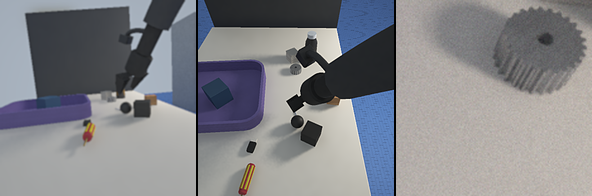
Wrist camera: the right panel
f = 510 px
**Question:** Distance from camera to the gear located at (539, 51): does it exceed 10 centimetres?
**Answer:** yes

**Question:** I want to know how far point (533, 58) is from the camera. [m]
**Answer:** It's about 0.253 metres away.

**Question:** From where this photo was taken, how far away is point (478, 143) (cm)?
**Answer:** Its depth is about 24.2 centimetres.

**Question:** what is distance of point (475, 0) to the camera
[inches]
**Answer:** 11.5 inches, roughly.

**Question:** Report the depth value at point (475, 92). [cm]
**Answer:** Around 25.7 centimetres.

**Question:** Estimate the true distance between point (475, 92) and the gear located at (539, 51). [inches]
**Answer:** Estimated: 1.4 inches.

